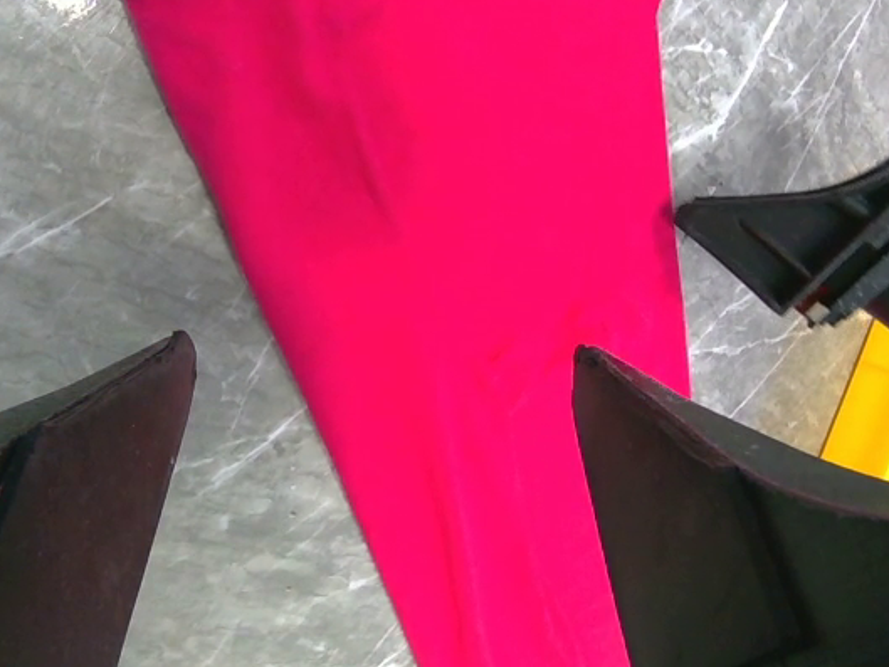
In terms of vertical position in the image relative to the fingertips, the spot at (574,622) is further down.
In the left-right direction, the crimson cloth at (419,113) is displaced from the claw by 9 millimeters to the right.
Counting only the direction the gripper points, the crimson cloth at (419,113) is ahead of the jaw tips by 156 millimeters.
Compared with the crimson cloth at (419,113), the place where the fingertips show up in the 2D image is lower.
